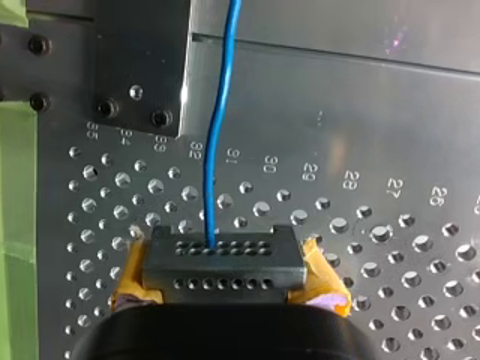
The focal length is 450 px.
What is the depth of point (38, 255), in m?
0.28
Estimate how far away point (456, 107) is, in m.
0.20
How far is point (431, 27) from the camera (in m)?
0.19
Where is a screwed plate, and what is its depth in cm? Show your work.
Location: (135, 60)
Opposite edges: (95, 60), (184, 68)
Span in pixels = sqrt((184 - 95)**2 + (68 - 60)**2) = 89 px
True span ~ 4.7 cm
Distance from the camera = focal length * true span / span in pixels = 450 * 4.7 / 89 = 23.8 cm
